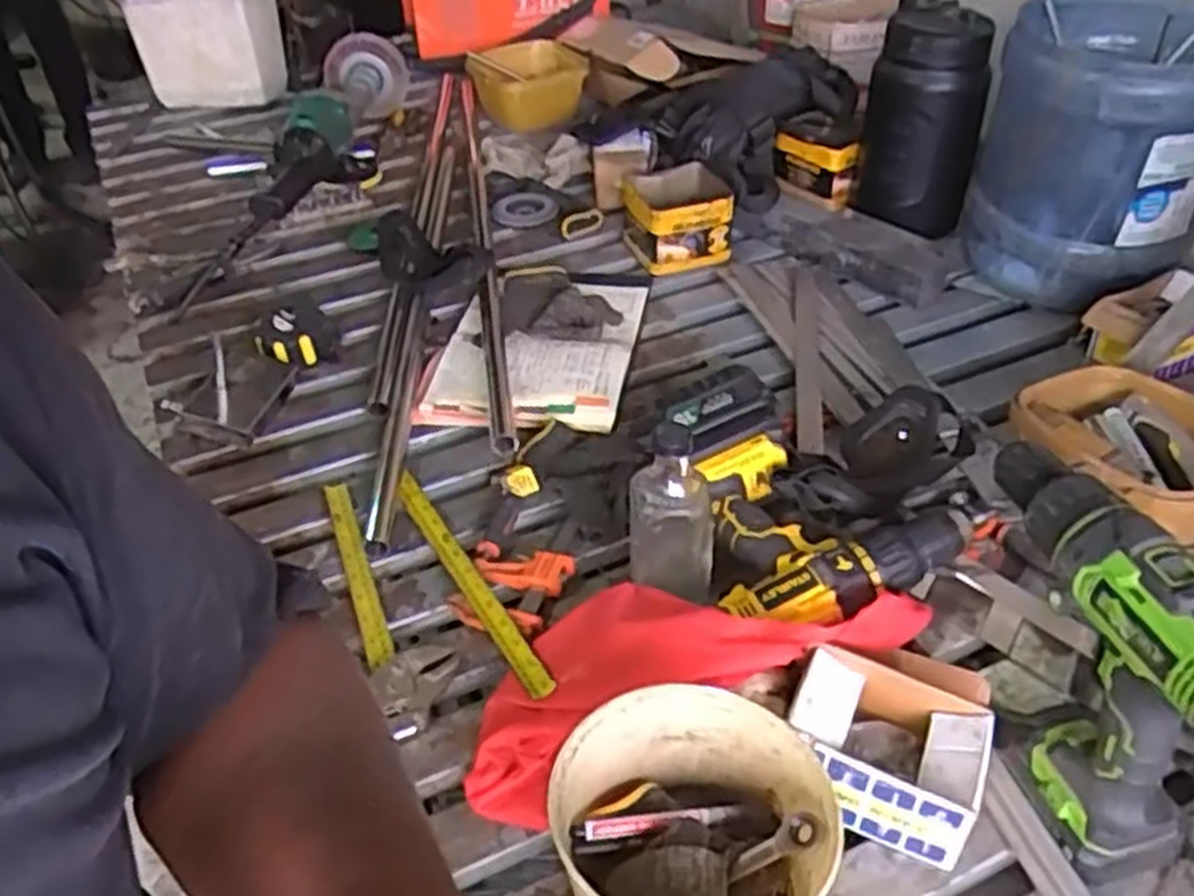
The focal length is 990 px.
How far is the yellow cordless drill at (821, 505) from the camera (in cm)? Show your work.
Edge pixels: (712, 507), (971, 509)
Actual size ≈ 22.2 cm
Apparent size = √((971 − 712)² + (509 − 507)²) = 259 px
Depth = focal length × actual size ÷ apparent size = 990 × 22.2 ÷ 259 = 84.9 cm
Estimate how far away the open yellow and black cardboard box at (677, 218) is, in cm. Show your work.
Edge pixels: (621, 201), (734, 201)
Actual size ≈ 14.7 cm
Apparent size = 734 − 621 = 113 px
Depth = focal length × actual size ÷ apparent size = 990 × 14.7 ÷ 113 = 128.8 cm
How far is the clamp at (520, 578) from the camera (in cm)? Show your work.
Edge pixels: (449, 604), (575, 560)
Actual size ≈ 11.5 cm
Apparent size = √((575 − 449)² + (604 − 560)²) = 133 px
Depth = focal length × actual size ÷ apparent size = 990 × 11.5 ÷ 133 = 85.6 cm
